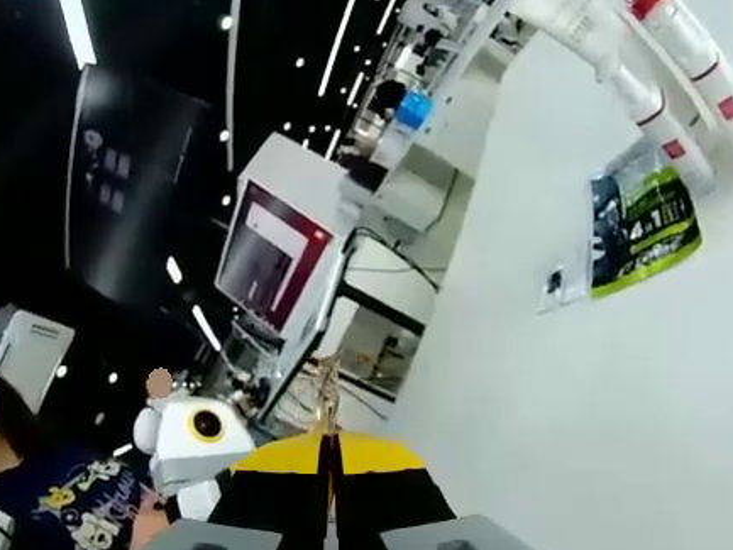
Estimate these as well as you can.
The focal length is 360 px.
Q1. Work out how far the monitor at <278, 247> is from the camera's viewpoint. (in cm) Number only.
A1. 76

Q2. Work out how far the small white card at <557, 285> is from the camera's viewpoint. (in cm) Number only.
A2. 32

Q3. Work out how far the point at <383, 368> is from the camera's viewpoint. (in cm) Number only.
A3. 249

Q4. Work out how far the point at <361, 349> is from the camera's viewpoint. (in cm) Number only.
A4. 251

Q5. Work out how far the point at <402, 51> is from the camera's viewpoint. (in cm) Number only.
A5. 477

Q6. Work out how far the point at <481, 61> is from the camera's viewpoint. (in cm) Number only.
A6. 261

